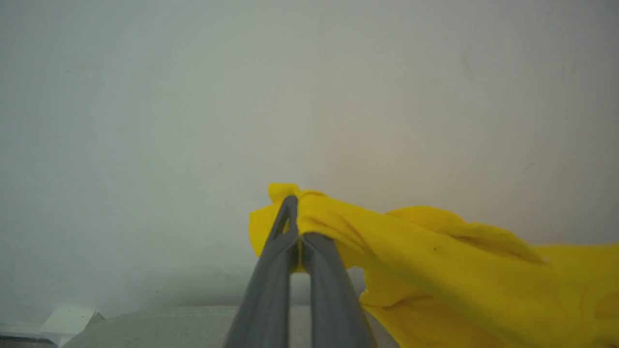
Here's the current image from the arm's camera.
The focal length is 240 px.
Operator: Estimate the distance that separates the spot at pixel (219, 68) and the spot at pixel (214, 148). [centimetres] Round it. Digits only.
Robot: 9
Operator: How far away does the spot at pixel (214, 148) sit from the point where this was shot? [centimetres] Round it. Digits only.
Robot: 27
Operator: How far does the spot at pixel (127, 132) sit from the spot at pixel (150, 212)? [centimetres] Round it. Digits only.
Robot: 13
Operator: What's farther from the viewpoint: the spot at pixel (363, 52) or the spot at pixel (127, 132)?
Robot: spot at pixel (127, 132)
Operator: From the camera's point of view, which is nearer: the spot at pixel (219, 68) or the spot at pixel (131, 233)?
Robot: spot at pixel (219, 68)
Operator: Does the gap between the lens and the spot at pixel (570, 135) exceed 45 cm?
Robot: no
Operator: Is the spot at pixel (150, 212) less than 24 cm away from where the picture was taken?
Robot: no
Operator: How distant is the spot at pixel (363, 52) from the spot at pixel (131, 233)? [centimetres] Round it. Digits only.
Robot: 41
